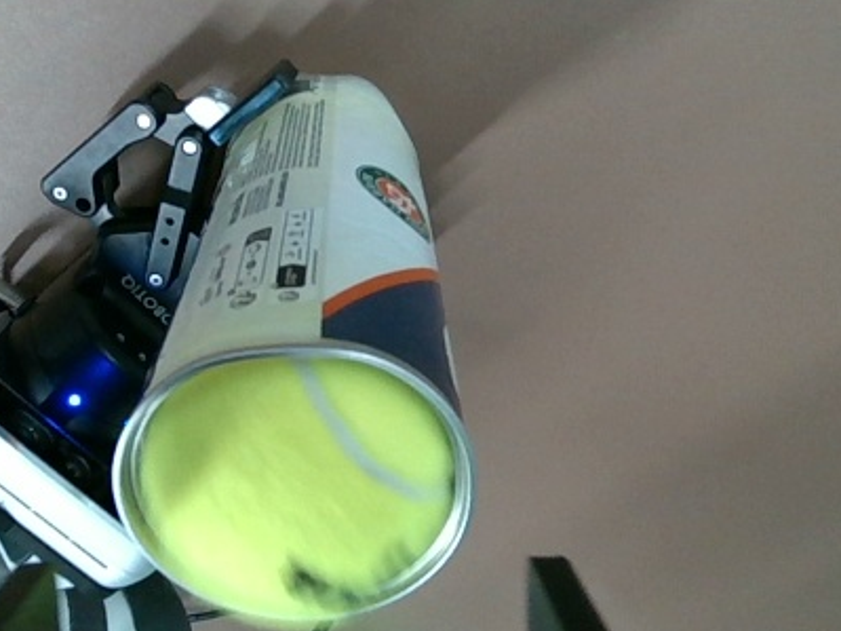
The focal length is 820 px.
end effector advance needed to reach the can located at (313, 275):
1.3 centimeters
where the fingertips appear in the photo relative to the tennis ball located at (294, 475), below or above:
Below
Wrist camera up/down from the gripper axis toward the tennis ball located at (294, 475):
Up
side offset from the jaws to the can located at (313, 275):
Right by 0.4 centimeters
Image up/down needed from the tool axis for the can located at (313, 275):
Up
